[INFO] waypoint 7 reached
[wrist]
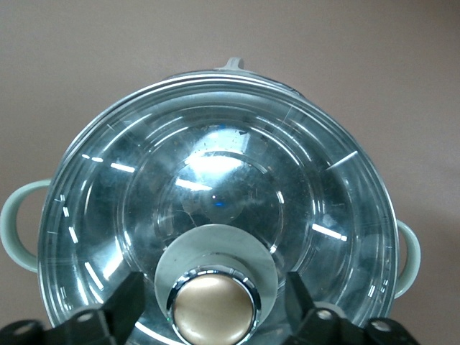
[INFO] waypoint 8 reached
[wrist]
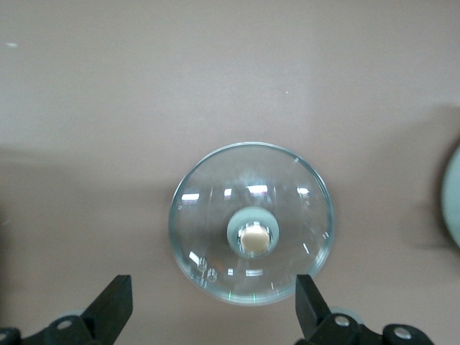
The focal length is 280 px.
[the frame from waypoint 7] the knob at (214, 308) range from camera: 130mm
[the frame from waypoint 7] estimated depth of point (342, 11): 304mm
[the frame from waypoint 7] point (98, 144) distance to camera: 189mm
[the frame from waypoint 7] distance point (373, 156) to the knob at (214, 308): 273mm
